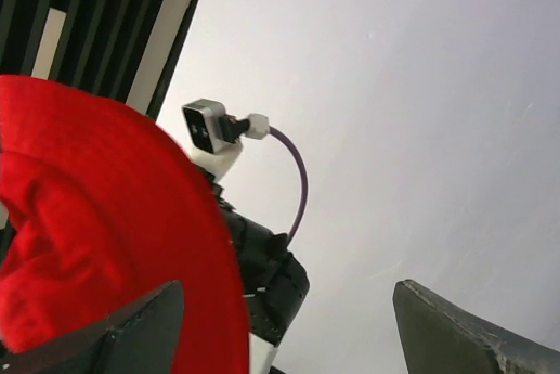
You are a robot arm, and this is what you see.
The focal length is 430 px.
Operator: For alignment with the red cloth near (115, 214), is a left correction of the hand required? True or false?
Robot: true
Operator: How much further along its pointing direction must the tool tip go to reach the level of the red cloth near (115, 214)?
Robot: roughly 9 cm
